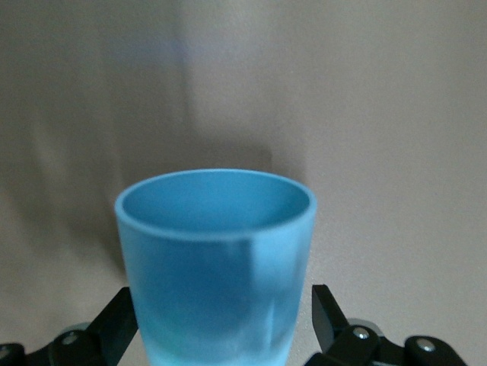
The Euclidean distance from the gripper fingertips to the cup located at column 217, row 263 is 2.8 inches.
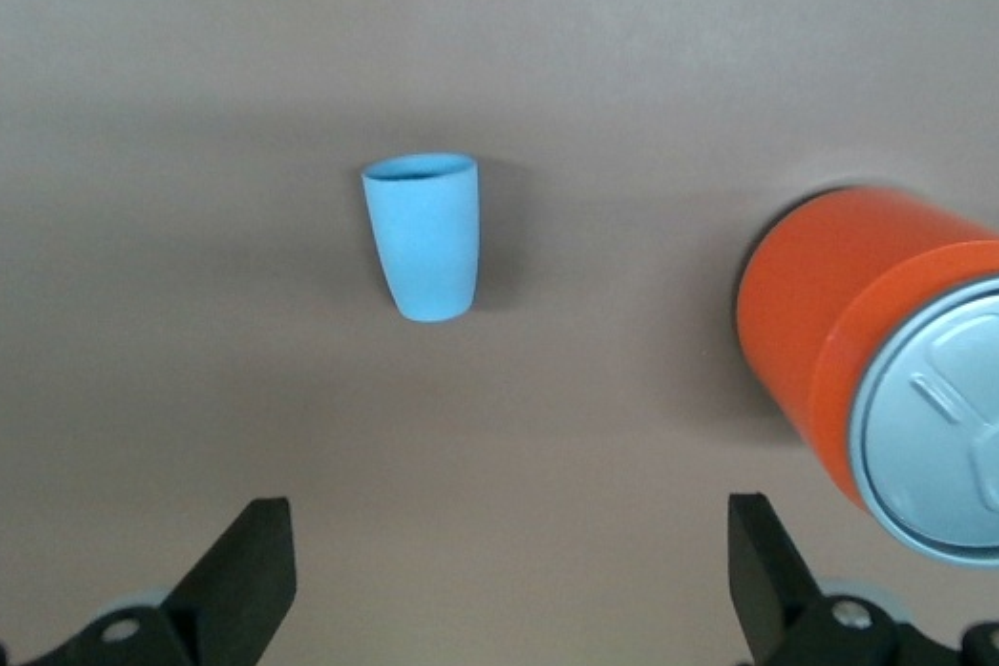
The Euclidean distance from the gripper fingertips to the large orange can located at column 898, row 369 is 10.7 inches.
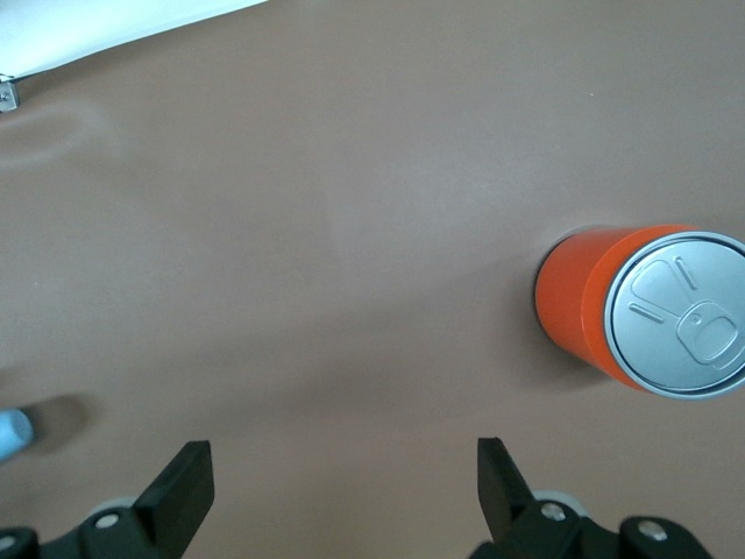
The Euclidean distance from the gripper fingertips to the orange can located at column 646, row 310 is 15.2 inches.
